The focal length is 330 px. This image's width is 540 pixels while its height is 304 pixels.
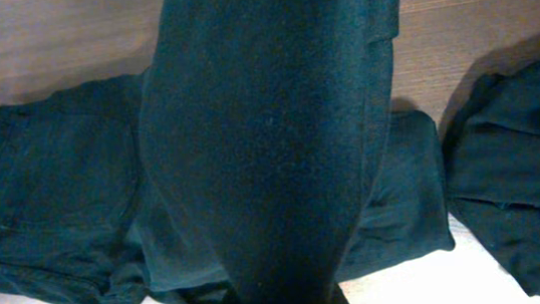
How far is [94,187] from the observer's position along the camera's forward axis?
15.84 inches

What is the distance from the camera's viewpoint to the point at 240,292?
0.065 m

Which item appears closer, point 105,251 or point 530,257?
point 530,257

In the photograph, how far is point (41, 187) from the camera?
16.58 inches

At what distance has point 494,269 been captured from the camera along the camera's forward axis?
36.2 centimetres

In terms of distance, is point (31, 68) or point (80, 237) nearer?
point (80, 237)

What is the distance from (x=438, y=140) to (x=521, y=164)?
0.262 ft

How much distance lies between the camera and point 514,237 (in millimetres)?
333

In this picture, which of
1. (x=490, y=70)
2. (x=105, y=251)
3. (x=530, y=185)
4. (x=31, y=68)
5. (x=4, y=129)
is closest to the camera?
(x=530, y=185)

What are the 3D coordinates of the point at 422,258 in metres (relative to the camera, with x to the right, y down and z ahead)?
(0.179, 0.125, 0.378)

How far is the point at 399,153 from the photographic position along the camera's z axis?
0.352 meters

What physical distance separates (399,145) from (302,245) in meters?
0.301

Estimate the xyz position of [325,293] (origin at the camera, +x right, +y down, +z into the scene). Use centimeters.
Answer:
(1.1, 2.8, 6.4)

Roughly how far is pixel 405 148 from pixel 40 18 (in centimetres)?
55.5

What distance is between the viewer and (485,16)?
0.372m

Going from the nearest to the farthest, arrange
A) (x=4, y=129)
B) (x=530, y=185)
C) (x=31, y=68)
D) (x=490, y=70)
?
(x=530, y=185), (x=490, y=70), (x=4, y=129), (x=31, y=68)

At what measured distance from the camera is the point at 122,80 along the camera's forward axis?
438mm

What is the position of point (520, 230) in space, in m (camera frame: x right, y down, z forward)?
(0.261, 0.082, 0.328)

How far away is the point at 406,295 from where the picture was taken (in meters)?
0.381

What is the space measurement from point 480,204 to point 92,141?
460mm

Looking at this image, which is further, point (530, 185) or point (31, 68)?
point (31, 68)

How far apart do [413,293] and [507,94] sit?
245mm

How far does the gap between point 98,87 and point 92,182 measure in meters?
0.131
